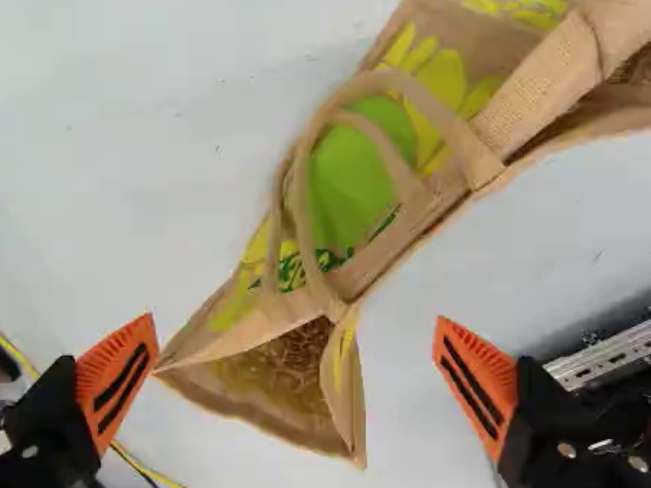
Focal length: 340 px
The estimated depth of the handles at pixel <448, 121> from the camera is 223 mm.
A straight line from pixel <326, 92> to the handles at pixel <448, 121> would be 274 mm long.
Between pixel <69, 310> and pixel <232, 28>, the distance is 632 mm.
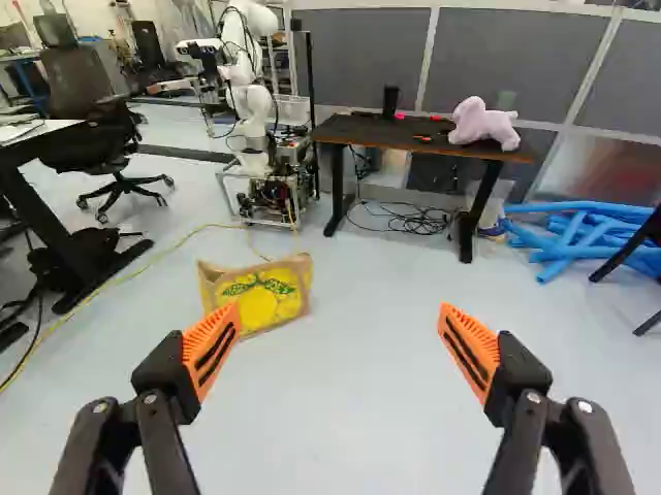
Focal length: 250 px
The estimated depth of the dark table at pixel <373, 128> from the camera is 1341 mm.
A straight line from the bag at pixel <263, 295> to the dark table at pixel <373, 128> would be 1041 mm long.
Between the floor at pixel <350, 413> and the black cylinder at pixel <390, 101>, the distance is 1584 mm.
